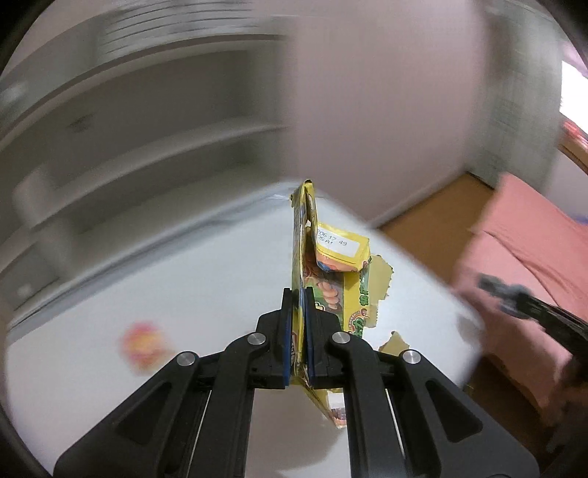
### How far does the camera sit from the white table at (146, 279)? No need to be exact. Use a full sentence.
The white table at (146, 279) appears at a camera distance of 0.26 m.

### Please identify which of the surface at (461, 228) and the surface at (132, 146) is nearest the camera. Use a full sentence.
Looking at the surface at (461, 228) and the surface at (132, 146), the camera sits closer to the surface at (132, 146).

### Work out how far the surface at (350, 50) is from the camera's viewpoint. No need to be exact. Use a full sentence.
The distance between the lens and the surface at (350, 50) is 0.48 m.

